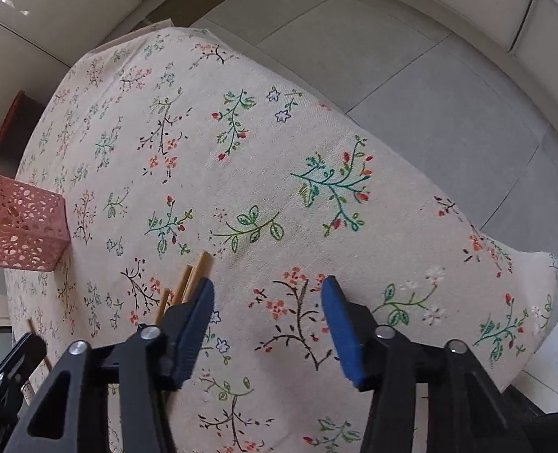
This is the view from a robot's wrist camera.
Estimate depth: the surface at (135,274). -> 167 millimeters
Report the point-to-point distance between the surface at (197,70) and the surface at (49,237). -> 214 millimeters
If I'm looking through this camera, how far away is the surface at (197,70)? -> 178 millimeters
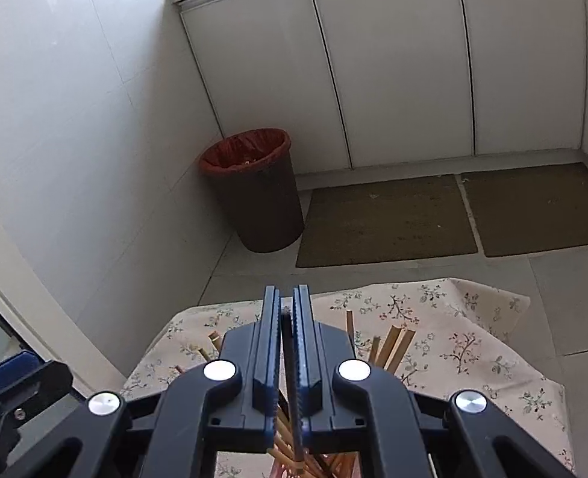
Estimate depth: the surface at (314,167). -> 1210 millimeters
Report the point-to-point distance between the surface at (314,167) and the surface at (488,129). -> 584 millimeters
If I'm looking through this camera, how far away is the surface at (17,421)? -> 113 millimeters
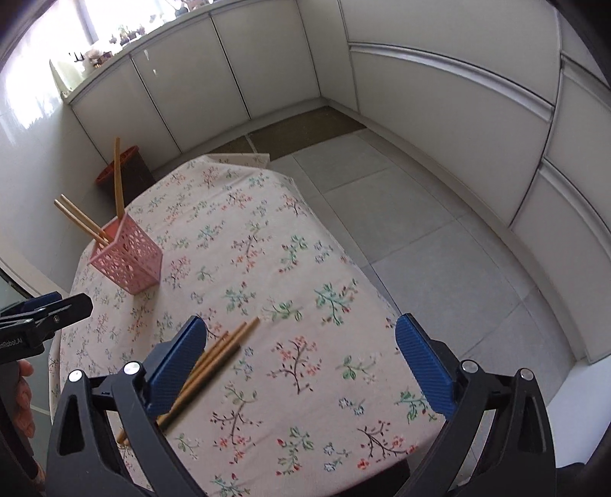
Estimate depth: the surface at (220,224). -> 346 millimeters
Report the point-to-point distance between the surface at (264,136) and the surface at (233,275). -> 1007 millimeters
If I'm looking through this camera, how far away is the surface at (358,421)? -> 162 millimeters
